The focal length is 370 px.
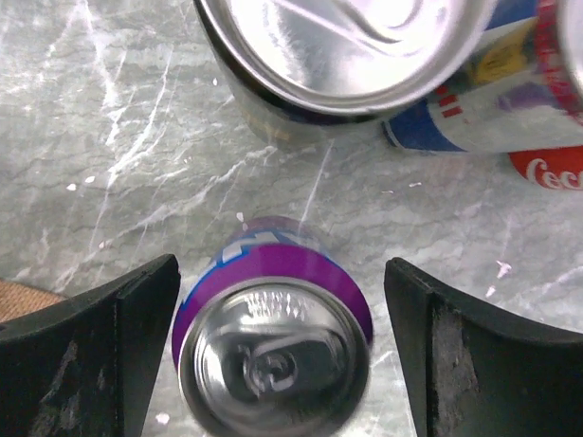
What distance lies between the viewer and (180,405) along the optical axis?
0.733 ft

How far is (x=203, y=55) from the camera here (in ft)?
0.663

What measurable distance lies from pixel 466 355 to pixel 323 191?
14.3 centimetres

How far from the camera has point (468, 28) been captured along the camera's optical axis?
0.068 meters

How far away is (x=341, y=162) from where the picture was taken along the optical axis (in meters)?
0.214

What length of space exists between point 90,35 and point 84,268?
0.415 ft

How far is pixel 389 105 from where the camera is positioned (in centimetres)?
6.9

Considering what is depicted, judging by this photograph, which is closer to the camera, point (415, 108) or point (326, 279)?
point (326, 279)

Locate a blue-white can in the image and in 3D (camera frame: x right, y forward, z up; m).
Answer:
(479, 108), at (0.061, 0.119, 0.035)

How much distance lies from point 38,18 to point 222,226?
14.4 centimetres

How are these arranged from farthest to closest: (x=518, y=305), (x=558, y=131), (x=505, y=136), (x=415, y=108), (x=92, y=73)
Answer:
(x=518, y=305)
(x=92, y=73)
(x=415, y=108)
(x=505, y=136)
(x=558, y=131)

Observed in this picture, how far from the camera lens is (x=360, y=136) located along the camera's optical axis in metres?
0.213

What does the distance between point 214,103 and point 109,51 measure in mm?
61

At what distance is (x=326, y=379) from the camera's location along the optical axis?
10.4 cm

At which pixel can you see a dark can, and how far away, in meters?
(342,51), 0.067 meters

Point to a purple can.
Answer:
(275, 345)

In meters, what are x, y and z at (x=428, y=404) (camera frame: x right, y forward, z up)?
(0.039, 0.104, -0.052)

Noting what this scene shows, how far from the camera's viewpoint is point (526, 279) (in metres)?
0.230

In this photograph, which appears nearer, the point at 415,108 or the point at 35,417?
the point at 35,417

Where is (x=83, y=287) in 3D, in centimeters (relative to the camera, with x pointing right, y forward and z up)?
(-11.8, 21.1, -3.9)
